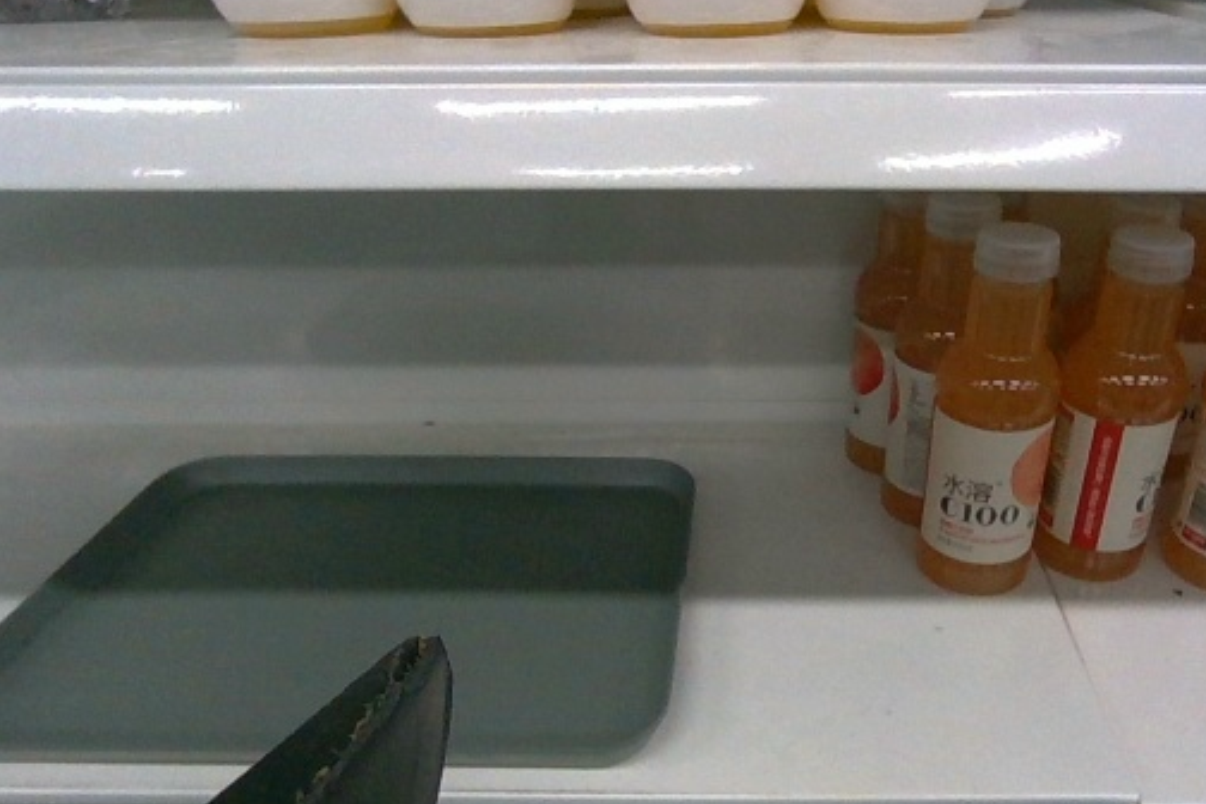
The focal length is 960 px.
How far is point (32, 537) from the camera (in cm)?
58.0
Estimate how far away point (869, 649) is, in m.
0.488
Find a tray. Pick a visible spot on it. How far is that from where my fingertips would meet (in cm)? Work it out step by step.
Where the fingertips would meet: pixel (828, 662), depth ≈ 10.1 cm
Tray: pixel (568, 654), depth ≈ 47.6 cm
Forward = object depth - fingertip depth = 47.6 - 10.1 = 37.5 cm
Right of the fingertips ≈ -9.6 cm
Down from the fingertips ≈ 8.1 cm
Straight-line distance = √(forward² + right² + down²) = √(37.5² + (-9.6)² + 8.1²) = 39.5 cm
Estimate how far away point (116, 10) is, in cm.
39.9
